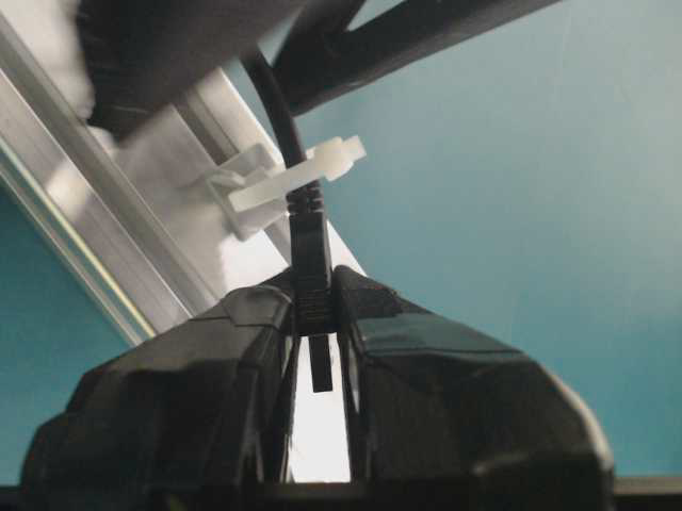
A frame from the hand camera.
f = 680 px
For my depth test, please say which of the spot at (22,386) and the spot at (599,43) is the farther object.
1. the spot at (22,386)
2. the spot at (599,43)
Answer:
2. the spot at (599,43)
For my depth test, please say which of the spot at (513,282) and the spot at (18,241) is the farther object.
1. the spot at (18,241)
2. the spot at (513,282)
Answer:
2. the spot at (513,282)
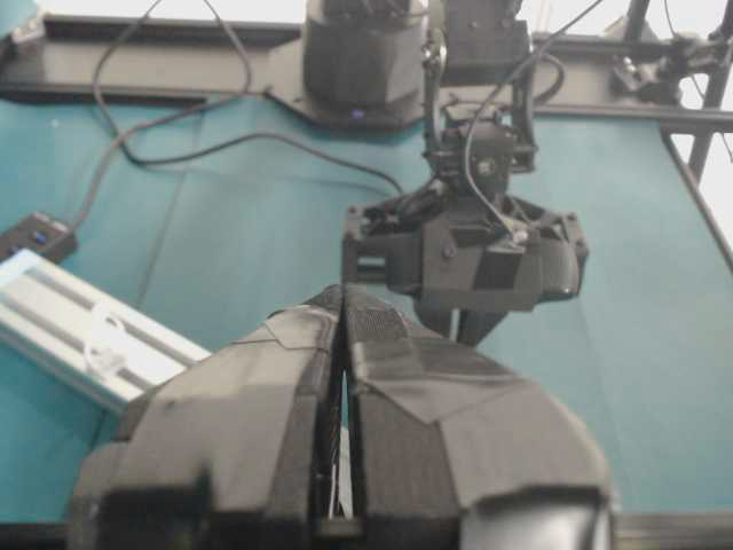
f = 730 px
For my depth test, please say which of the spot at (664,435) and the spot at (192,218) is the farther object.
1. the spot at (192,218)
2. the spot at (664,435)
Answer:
1. the spot at (192,218)
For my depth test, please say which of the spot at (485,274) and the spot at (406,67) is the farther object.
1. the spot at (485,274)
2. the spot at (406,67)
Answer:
2. the spot at (406,67)
